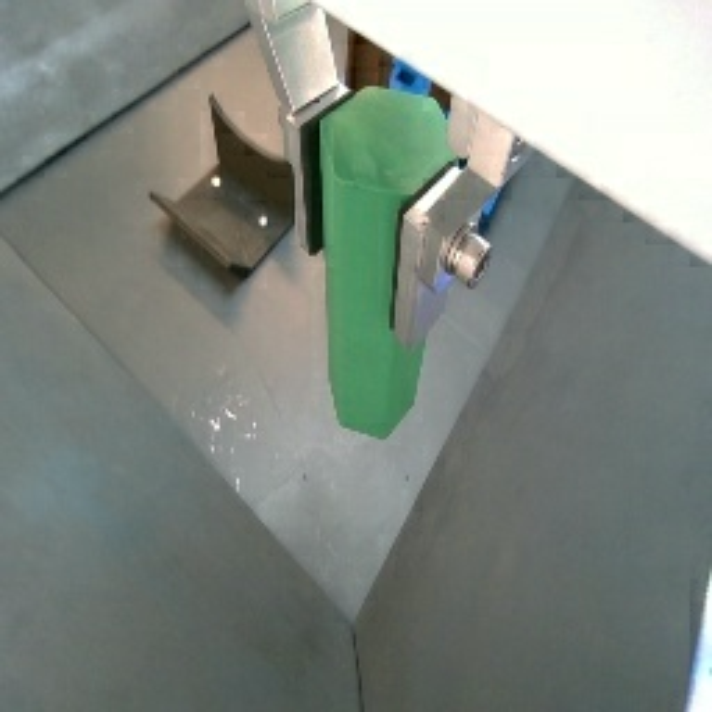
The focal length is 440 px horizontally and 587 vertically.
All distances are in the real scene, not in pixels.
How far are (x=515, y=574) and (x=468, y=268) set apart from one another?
0.22m

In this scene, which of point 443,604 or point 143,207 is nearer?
point 443,604

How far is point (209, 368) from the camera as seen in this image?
427 mm

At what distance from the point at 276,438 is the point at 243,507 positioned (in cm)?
6.1

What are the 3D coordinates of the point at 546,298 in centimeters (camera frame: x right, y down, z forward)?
(20.8, -4.5, 45.4)

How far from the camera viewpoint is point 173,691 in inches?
8.97

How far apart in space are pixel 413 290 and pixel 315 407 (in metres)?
0.31

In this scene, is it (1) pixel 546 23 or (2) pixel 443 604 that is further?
(2) pixel 443 604

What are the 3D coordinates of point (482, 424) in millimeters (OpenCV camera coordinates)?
(121, 46, 390)

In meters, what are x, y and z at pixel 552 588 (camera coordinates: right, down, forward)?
(0.122, 0.104, 0.256)

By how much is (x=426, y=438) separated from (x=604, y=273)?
8.26 inches

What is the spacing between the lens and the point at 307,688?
0.27m

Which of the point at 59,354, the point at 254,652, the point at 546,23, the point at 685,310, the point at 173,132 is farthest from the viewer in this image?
the point at 173,132

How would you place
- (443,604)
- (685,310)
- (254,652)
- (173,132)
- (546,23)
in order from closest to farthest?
1. (546,23)
2. (254,652)
3. (443,604)
4. (685,310)
5. (173,132)

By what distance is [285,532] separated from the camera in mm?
369

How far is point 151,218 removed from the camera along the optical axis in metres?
0.50

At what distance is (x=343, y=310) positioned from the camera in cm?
14.2

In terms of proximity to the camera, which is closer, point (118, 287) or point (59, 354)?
point (59, 354)

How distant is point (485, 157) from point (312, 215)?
0.06 m

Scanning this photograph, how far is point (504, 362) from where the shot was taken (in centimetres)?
42.8

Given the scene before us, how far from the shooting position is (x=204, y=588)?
0.931ft

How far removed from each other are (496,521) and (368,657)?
0.12 meters

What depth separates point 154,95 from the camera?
1.933 ft
